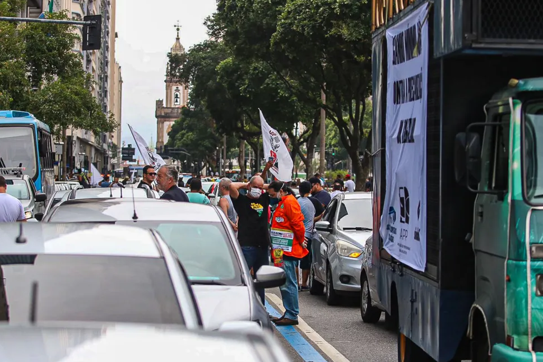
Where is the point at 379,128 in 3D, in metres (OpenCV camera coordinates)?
(1.01, -0.49, 8.76)

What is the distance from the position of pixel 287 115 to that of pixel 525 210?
41.2m

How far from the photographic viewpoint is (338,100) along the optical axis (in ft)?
118

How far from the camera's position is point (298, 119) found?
1900 inches

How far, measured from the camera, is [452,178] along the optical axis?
258 inches

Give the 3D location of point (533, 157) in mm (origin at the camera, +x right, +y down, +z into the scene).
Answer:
(1607, -146, 5776)

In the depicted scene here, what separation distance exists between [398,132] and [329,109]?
29.8 metres

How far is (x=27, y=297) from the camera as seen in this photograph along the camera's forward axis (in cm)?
401

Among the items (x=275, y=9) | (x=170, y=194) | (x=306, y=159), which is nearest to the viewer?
(x=170, y=194)

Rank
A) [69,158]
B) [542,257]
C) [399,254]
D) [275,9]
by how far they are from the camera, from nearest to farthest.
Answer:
[542,257] → [399,254] → [275,9] → [69,158]

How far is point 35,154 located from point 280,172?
13412 mm

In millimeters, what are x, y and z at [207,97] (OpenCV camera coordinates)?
(-4057, -5239, 59086)

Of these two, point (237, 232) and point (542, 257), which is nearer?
point (542, 257)

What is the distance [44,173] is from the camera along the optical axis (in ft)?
97.2

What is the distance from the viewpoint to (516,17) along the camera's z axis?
240 inches

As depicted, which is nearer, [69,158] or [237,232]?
[237,232]

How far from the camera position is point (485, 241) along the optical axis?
6061 millimetres

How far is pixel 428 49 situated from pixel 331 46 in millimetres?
25894

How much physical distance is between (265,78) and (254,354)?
42.4m

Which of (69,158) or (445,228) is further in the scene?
(69,158)

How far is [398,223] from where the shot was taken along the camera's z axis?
25.5 ft

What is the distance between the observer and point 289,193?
13198mm

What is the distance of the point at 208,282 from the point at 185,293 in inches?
106
